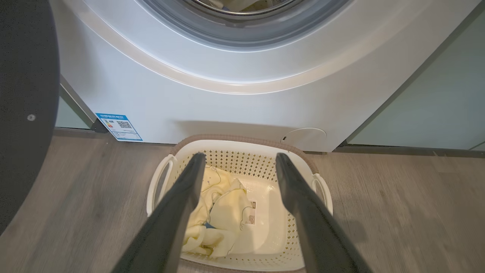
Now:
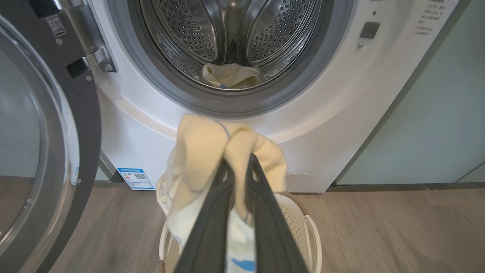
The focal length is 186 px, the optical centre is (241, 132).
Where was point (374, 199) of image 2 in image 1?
[381, 162]
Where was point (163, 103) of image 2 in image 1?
[145, 20]
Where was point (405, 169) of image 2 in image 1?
[425, 131]
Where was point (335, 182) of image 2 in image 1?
[346, 141]
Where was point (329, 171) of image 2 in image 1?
[342, 128]
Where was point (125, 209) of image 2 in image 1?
[111, 161]
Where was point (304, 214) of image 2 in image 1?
[314, 173]
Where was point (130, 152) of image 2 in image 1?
[107, 92]
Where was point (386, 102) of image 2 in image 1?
[439, 37]
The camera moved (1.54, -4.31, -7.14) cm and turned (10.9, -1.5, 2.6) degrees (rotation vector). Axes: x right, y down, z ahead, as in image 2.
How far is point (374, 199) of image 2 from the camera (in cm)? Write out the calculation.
In image 1: (381, 162)
Lens distortion: small
Corrected for the turn = (381, 162) rotated by (-10.9, 1.5, -2.6) degrees = (398, 194)
Disparity in x = 398 − 374 = 24 px
Pixels from centre = 398 − 241 = 157 px
Depth = (focal length × move right − pixels from centre × move ahead) / disparity = (186 × 1.54 − 157 × (-7.14)) / 24 = (286.44 − (-1120.98)) / 24 = 1407.42 / 24 = 58.6 cm
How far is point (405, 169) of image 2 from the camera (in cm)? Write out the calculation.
In image 1: (425, 131)
Lens distortion: too large to triangulate
Depth ≈ 48.9 cm
